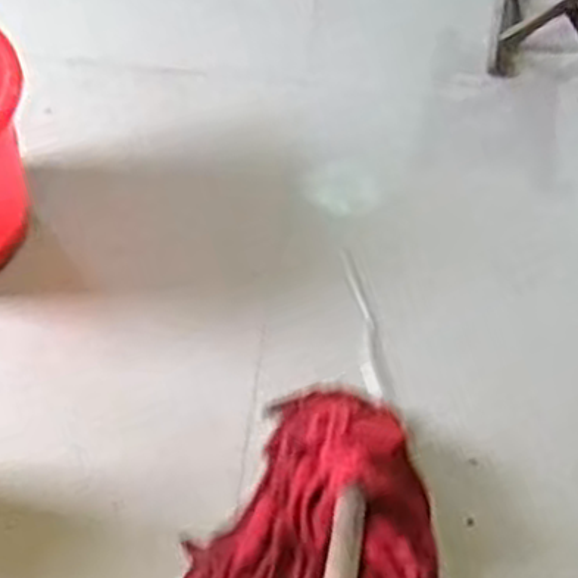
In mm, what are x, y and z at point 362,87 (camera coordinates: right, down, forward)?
(118, -316, 1792)

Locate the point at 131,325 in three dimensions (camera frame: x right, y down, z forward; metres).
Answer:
(-0.213, 0.052, 1.549)

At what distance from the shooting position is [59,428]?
56.44 inches

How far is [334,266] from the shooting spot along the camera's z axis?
156.3cm

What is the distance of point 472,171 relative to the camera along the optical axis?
5.583 feet

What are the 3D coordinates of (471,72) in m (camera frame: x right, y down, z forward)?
(0.286, -0.336, 1.758)

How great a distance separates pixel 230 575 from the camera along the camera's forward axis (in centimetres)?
128.3

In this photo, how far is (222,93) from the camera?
70.67 inches

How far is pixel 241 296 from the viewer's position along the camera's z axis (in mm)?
1581

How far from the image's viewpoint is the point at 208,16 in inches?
76.05

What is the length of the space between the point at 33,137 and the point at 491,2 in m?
0.753

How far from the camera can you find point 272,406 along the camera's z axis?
1444 mm

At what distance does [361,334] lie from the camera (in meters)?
1.501
